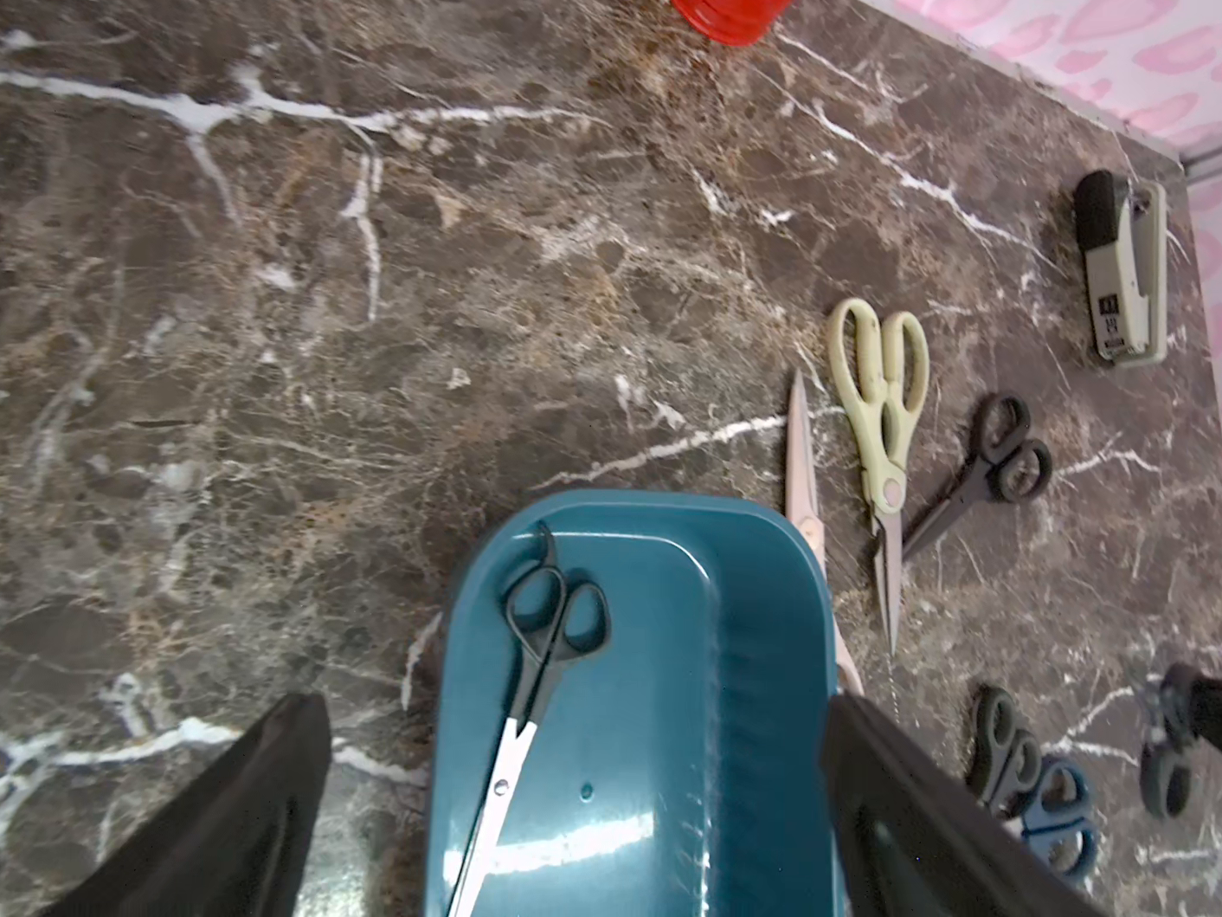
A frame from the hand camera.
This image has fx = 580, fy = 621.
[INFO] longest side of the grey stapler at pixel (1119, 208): 147 mm
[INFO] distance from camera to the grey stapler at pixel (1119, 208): 472 mm
